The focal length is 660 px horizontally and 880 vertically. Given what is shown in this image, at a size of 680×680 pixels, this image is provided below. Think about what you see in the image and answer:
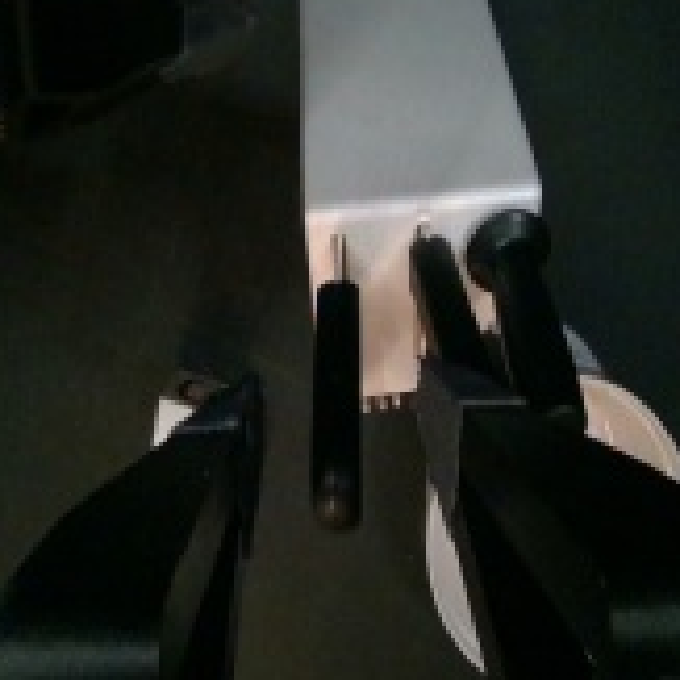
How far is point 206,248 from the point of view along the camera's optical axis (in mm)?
334

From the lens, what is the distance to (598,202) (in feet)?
1.068

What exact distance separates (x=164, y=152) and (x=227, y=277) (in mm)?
57

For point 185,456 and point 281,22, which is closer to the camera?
point 185,456

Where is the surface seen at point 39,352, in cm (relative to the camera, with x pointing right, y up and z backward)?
(-16.3, -0.5, -34.6)

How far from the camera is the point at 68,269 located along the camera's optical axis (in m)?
0.338

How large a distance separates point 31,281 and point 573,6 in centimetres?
29.2

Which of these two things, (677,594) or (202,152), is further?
(202,152)

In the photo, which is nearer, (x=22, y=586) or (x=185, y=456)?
(x=22, y=586)

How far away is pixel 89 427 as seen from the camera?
0.351 meters

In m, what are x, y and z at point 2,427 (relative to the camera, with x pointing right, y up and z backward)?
(-0.187, -0.036, -0.353)

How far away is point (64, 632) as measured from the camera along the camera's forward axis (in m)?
0.072

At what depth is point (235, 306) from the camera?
0.339 m

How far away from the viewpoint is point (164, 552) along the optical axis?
0.081m

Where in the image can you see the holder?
[406,81]

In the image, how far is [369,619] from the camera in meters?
0.364

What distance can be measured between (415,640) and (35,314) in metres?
0.246

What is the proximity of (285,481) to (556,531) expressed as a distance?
27.6 cm
